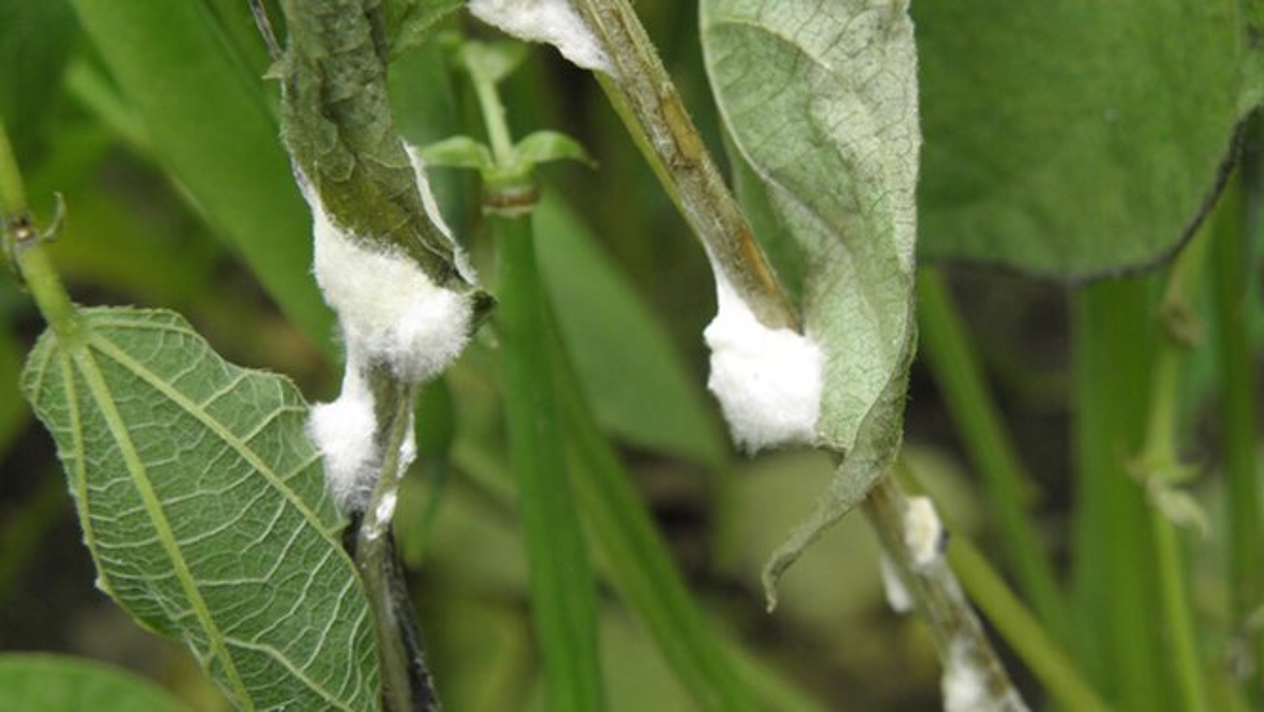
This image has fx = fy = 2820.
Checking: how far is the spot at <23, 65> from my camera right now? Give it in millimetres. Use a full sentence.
The z-distance from the camera to the spot at <23, 65> is 326 mm.
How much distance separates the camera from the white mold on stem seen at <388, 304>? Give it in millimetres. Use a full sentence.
The z-distance from the camera to the white mold on stem seen at <388, 304> is 283 mm.
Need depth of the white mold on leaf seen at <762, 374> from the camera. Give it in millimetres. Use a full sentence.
The camera is separated from the white mold on leaf seen at <762, 374> by 293 mm.
